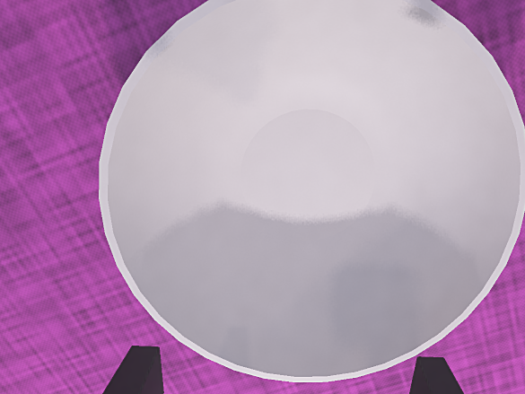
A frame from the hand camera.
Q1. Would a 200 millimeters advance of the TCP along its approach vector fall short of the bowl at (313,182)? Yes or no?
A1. no

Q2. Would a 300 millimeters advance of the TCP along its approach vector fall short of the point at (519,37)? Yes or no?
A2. no

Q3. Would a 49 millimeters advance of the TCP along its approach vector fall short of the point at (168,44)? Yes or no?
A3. yes

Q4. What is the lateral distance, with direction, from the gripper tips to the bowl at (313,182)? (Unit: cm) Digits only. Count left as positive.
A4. -1.1

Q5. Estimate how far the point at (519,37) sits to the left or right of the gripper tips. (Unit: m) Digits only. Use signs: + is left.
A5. -0.096

